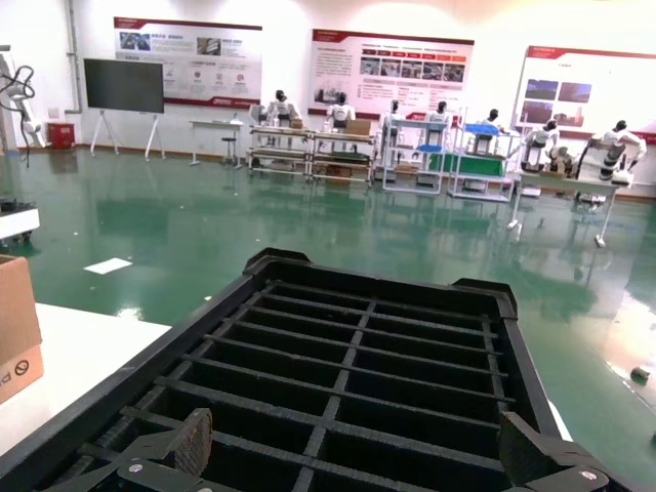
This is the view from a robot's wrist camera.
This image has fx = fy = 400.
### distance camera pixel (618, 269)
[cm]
357.8

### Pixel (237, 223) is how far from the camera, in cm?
386.0

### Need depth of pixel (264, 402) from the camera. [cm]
35.4

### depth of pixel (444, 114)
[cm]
580.6

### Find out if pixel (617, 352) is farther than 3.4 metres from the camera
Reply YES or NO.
NO

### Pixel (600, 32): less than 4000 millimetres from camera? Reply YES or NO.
NO

